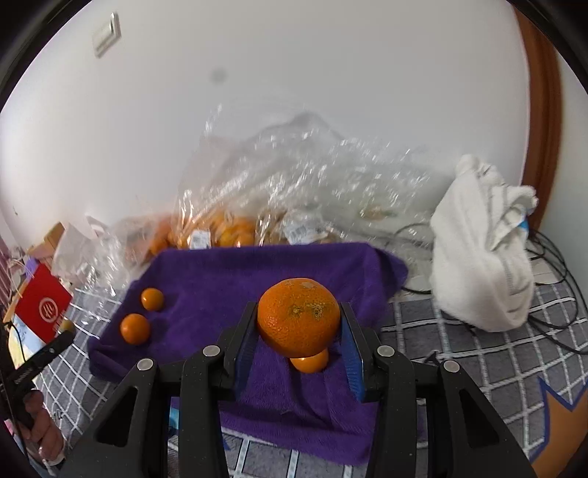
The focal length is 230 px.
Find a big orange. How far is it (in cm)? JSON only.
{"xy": [298, 316], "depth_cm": 9.8}
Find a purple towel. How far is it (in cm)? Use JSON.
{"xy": [313, 414], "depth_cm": 14.7}
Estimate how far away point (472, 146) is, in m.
0.272
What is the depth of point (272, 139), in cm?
32.4
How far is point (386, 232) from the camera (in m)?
0.304
